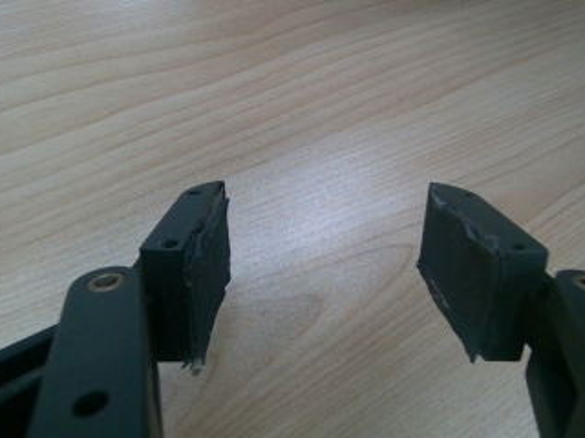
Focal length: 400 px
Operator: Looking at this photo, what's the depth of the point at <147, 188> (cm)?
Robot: 14.1 cm
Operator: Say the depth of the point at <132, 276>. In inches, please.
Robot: 2.9 in
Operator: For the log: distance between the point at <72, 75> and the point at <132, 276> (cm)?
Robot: 12.3 cm
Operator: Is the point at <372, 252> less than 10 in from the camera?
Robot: yes
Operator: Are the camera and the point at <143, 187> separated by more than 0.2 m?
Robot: no
